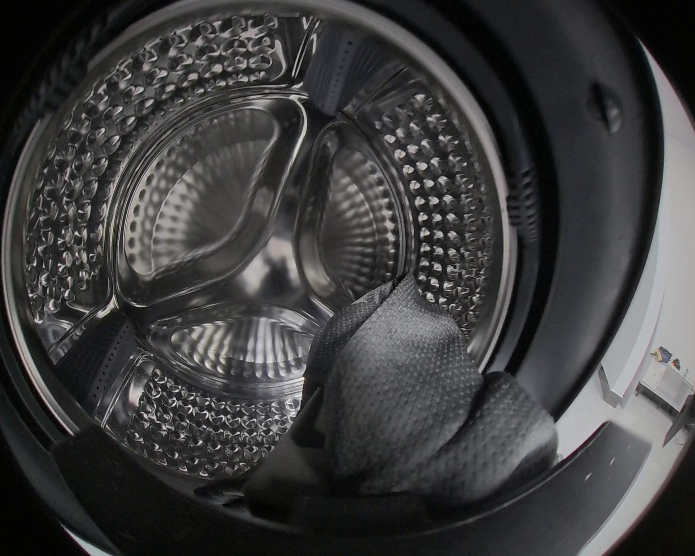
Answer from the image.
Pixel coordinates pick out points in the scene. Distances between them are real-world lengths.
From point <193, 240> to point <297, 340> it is 209 mm.
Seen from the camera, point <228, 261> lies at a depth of 226 mm.
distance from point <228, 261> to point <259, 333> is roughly 122 mm
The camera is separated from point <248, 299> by 256 mm.
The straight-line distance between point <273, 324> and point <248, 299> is 54 mm.
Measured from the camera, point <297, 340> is 284 mm away.
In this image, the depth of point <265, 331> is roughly 277 mm.
